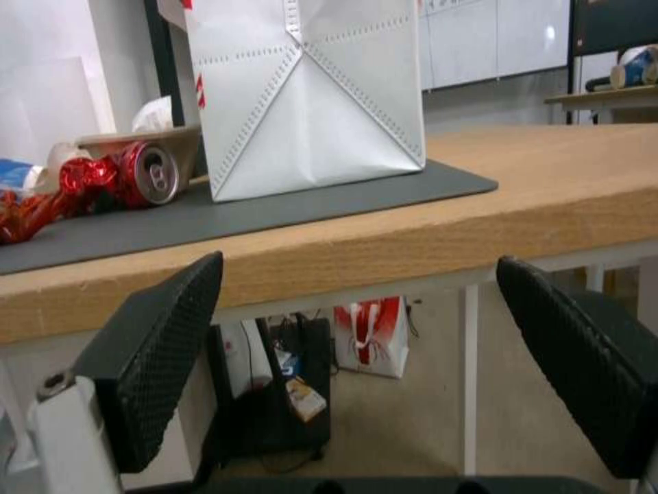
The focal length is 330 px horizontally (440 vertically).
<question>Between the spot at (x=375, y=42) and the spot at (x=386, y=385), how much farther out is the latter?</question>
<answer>1.061 m</answer>
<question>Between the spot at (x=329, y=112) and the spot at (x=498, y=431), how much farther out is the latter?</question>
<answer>0.768 m</answer>
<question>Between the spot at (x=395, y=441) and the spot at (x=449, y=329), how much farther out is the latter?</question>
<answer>0.516 m</answer>
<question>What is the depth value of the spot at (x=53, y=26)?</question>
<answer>0.751 m</answer>
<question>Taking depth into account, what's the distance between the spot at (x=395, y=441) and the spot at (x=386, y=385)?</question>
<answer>0.245 m</answer>
